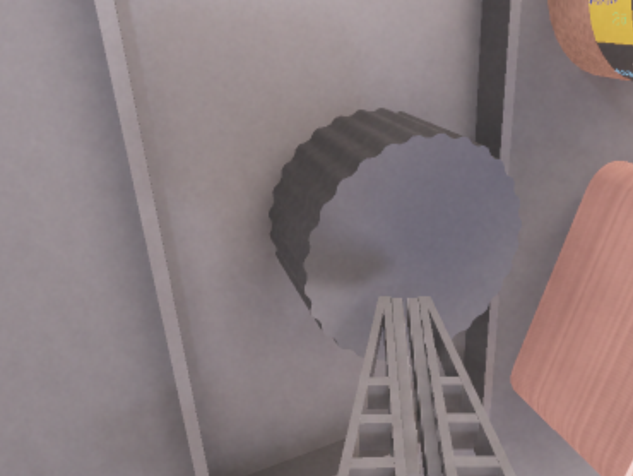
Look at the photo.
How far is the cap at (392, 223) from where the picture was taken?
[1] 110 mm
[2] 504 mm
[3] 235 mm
[1]
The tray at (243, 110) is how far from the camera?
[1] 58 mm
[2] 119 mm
[2]
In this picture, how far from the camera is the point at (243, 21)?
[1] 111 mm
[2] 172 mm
[1]
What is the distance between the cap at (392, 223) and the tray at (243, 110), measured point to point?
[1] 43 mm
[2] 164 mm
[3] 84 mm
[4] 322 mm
[1]
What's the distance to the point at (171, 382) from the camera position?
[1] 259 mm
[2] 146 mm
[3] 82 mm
[2]
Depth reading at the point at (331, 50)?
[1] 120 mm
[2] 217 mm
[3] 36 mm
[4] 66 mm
[1]
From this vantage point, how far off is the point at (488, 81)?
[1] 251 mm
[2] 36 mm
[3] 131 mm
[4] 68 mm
[3]
